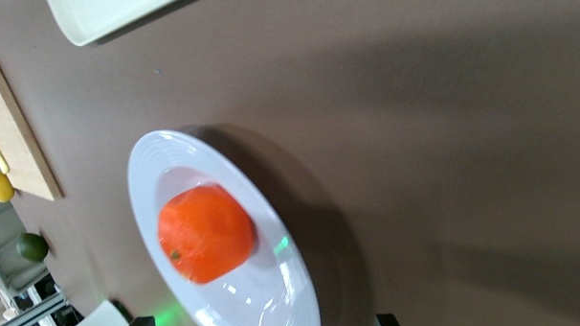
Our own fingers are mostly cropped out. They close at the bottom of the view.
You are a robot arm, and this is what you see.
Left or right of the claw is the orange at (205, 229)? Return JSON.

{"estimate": "left"}

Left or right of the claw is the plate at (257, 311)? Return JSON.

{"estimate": "left"}

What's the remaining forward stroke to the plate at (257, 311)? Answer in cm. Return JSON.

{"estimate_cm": 14.6}

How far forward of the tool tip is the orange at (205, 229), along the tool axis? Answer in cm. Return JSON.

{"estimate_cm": 9.7}

